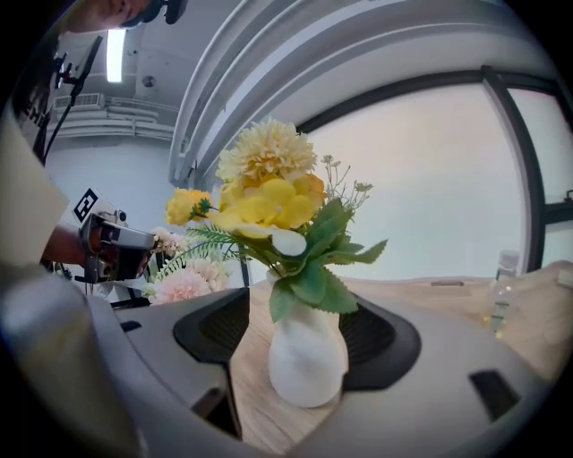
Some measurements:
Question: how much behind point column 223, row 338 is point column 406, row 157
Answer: 0.521 m.

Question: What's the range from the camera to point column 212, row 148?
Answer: 1.400 m.

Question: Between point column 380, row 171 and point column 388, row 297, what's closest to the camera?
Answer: Point column 388, row 297.

